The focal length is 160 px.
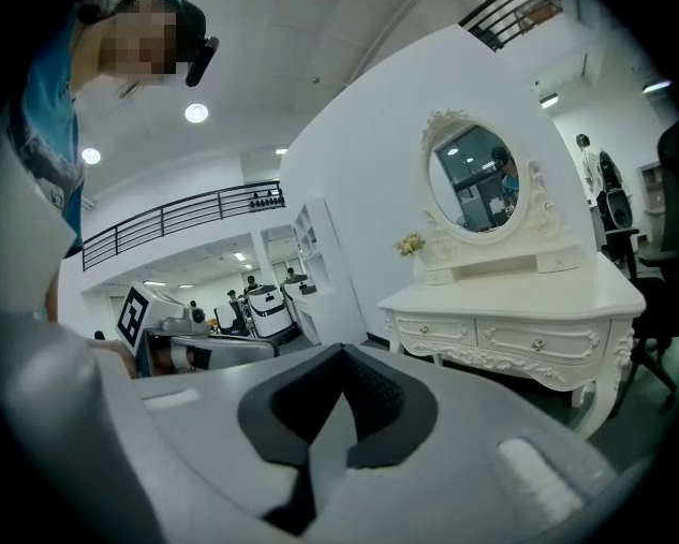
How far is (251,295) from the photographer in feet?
8.607

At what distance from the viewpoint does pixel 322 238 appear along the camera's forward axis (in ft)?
6.175

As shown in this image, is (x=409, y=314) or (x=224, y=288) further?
(x=224, y=288)

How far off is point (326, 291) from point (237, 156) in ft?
15.050

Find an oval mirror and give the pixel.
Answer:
[480,177]

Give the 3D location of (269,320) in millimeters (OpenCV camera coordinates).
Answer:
(-1198, 835, 2630)

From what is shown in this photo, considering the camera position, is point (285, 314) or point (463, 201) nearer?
point (463, 201)

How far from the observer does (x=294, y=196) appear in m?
2.823

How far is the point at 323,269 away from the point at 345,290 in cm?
43.7

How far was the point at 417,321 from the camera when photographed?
2.032ft

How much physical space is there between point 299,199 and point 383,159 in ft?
6.470

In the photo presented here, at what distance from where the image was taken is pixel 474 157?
520mm

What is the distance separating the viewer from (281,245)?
4639 mm

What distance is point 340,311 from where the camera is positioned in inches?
73.85

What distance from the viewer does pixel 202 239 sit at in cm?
288.2

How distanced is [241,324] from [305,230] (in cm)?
212.8

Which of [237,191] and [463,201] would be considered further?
[237,191]

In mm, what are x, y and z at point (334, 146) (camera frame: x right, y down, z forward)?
(-58, -1267, 1390)
